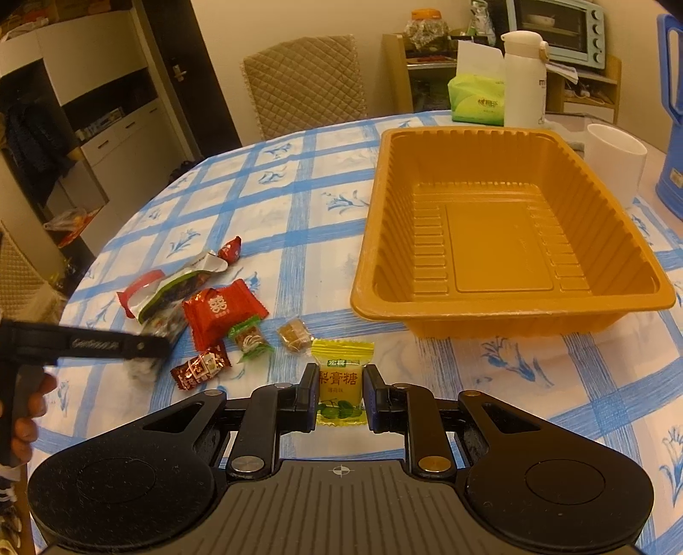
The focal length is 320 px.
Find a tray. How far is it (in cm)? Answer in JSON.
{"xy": [383, 256], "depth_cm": 20.6}
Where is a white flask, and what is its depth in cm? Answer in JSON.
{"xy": [522, 81], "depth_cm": 32.8}
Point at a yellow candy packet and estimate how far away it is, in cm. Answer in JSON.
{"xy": [342, 380], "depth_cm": 13.6}
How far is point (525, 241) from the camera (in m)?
0.264
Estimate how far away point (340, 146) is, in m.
0.492
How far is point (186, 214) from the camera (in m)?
0.450
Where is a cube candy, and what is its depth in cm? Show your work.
Location: (293, 335)
Edge pixels: (286, 323), (303, 349)
Apparent size = √((303 - 286)² + (349 - 323)²) = 31 px
Real size ≈ 2.4 cm
Depth = focal length × real size / apparent size = 320 × 2.4 / 31 = 24.8 cm
